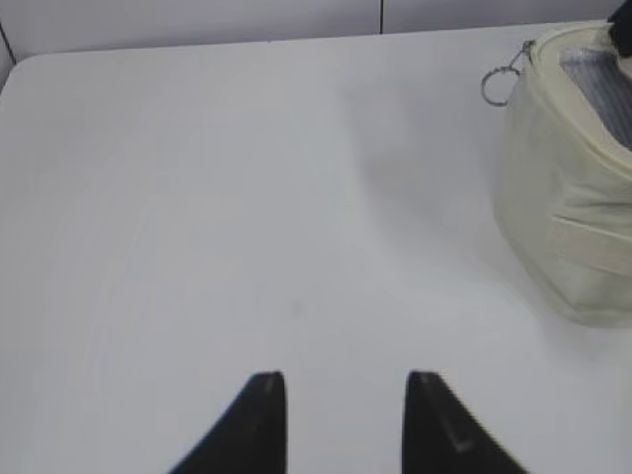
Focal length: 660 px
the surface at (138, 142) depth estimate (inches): 23.4
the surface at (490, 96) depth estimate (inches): 24.4
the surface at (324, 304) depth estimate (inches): 18.4
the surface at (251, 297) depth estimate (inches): 18.7
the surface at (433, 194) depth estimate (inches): 21.2
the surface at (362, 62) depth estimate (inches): 26.2
